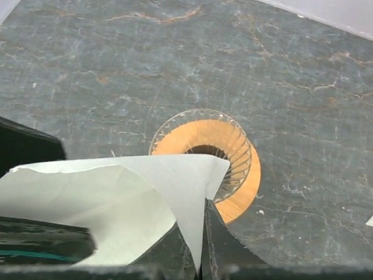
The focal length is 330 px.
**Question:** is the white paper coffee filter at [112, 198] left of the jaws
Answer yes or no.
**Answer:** Yes

